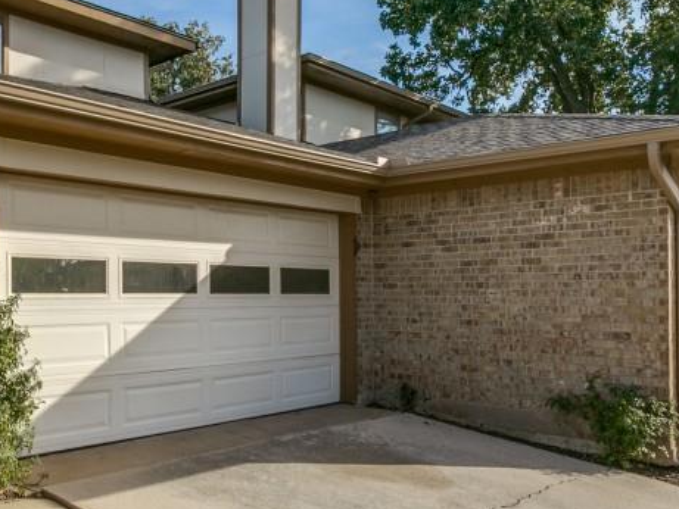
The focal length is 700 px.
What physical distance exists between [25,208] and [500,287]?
5.25 metres

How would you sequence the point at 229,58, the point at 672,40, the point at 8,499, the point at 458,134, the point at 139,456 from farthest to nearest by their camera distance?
1. the point at 229,58
2. the point at 672,40
3. the point at 458,134
4. the point at 139,456
5. the point at 8,499

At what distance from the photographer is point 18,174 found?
552 cm

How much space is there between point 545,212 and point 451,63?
15.8 meters

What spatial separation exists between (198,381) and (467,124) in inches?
238

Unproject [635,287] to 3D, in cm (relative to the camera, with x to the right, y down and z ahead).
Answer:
(278, 35, 779)

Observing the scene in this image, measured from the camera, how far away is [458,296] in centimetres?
867

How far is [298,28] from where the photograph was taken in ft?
35.1

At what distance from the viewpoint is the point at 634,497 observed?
6.34 m

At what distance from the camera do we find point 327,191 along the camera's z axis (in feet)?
28.6

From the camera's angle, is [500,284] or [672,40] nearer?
[500,284]

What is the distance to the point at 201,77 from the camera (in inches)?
993

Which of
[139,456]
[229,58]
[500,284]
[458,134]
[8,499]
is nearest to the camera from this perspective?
[8,499]

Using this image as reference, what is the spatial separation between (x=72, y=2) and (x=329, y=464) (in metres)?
8.39

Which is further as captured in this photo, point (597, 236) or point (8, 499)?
point (597, 236)

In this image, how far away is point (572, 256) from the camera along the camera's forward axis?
8106 millimetres

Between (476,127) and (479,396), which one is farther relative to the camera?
(476,127)

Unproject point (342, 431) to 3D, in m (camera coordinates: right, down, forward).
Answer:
(-0.02, 1.86, 7.47)

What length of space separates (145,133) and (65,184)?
872 mm

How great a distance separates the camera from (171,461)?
5.89 m

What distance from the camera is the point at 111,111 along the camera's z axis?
218 inches

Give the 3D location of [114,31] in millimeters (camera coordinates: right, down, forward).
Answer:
(-3872, -3833, 11613)

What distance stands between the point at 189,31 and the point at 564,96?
12626 millimetres
